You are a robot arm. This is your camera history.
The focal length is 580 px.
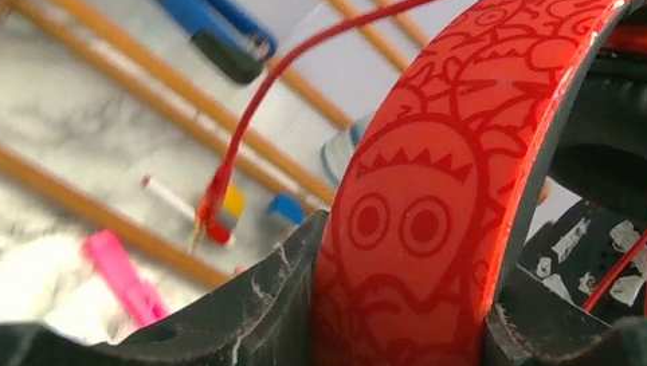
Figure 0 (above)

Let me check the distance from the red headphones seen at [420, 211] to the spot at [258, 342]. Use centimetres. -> 3.3
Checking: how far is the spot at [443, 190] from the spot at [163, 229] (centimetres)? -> 55.6
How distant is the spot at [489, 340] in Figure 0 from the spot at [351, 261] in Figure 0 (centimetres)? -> 3.0
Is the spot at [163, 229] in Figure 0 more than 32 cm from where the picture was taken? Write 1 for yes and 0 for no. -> 1
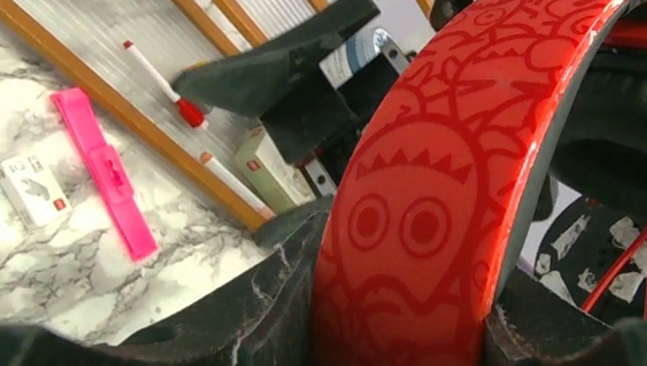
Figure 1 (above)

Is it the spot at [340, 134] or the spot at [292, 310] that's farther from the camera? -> spot at [340, 134]
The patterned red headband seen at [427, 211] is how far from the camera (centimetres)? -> 9.2
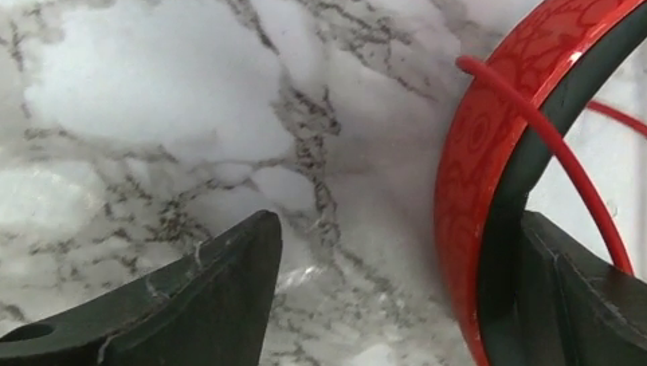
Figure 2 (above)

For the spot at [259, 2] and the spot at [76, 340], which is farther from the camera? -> spot at [259, 2]
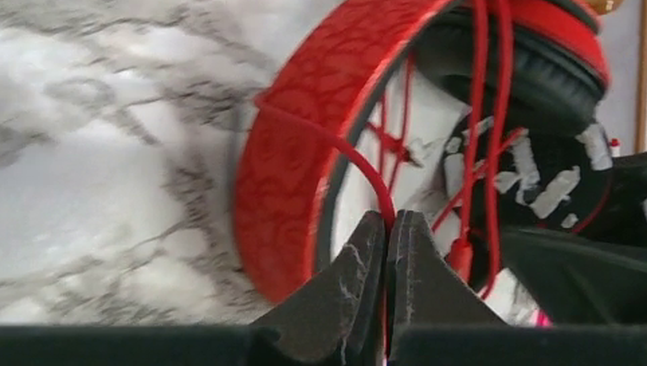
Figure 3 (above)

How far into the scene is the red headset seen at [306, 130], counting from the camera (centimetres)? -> 17.0
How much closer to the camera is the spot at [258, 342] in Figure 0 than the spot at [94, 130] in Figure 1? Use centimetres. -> 46.5
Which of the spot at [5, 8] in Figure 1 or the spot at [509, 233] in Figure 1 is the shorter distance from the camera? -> spot at [509, 233] in Figure 1
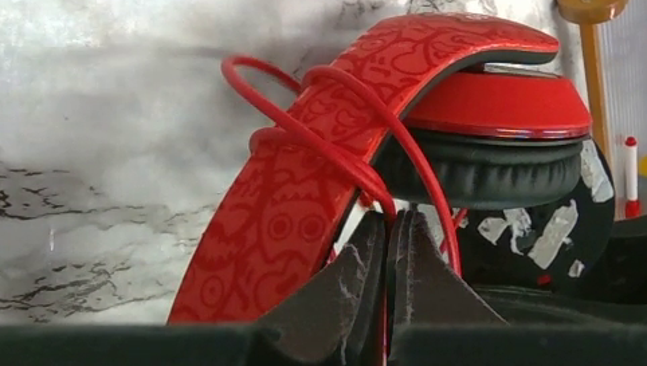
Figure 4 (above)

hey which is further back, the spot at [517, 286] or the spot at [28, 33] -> spot at [517, 286]
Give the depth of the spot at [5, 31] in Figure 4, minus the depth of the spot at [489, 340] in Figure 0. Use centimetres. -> 5.6
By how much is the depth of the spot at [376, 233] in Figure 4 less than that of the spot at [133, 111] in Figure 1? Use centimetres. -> 44.1
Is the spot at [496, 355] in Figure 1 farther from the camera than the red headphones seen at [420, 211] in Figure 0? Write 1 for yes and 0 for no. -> 0
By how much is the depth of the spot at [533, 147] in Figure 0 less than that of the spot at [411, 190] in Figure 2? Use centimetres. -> 7.4
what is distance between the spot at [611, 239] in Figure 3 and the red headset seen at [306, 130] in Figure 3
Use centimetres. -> 21.7
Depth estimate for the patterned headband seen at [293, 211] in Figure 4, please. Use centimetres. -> 12.0
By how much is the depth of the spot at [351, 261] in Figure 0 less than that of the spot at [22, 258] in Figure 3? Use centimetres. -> 5.9
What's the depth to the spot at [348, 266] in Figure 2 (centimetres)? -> 16.7
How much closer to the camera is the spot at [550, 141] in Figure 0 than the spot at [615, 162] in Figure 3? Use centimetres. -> 22.7
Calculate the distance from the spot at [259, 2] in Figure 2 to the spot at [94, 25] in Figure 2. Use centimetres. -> 3.6
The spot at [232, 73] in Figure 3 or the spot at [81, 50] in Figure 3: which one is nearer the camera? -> spot at [81, 50] in Figure 3
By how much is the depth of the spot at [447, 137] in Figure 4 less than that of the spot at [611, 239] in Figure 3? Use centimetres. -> 14.6
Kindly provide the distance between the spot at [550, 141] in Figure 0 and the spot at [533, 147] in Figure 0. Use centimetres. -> 0.6
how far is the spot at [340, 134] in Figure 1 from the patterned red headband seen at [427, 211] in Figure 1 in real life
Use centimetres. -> 25.9
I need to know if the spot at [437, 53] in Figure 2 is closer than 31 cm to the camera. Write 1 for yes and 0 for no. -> 1
